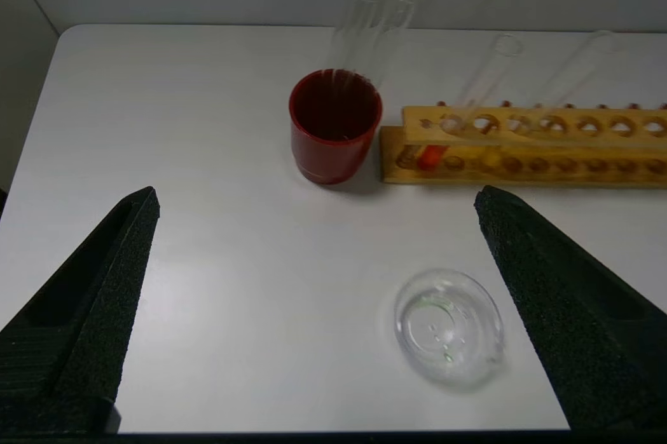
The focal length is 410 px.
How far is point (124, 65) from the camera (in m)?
0.496
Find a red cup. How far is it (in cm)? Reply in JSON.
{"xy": [335, 105], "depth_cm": 39.9}
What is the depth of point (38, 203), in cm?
42.9
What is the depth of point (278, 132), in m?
0.454
